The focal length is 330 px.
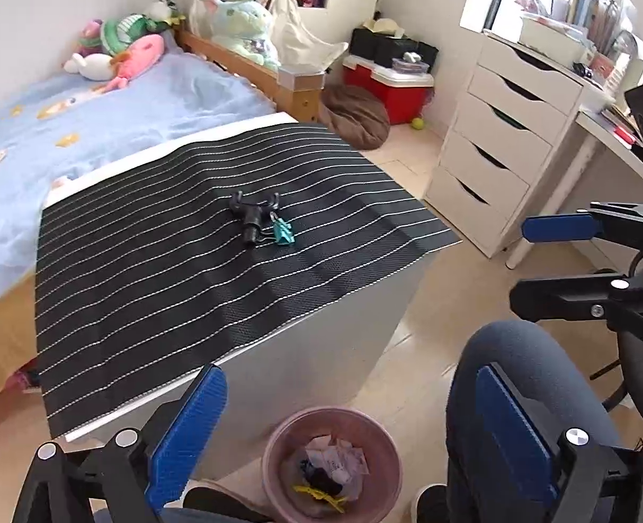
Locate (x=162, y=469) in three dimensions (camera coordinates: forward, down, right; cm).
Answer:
(6.4, 5.2, -4.2)

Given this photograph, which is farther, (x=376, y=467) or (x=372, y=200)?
(x=376, y=467)

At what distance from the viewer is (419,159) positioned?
4.645ft

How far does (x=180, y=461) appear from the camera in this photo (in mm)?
73

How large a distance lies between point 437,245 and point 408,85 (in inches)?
55.94

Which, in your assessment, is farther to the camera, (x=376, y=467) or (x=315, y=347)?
(x=376, y=467)

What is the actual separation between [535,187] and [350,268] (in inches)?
31.92

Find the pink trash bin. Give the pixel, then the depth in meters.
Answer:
(333, 458), 0.529 meters

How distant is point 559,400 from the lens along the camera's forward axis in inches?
8.18

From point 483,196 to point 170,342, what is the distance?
1.027 metres

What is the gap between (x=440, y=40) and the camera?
4.398 feet

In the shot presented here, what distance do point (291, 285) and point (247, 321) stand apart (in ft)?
0.159

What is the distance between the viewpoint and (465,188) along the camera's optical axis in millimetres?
1029

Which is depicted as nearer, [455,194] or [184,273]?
[184,273]

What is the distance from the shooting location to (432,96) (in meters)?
1.549

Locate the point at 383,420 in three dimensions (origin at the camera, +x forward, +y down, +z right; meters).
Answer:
(0.653, 0.351, 0.133)

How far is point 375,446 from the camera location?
0.472 metres

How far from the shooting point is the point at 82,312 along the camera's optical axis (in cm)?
22.8

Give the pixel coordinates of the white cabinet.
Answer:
(306, 368)

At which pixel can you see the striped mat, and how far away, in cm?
(178, 262), 27.3 cm
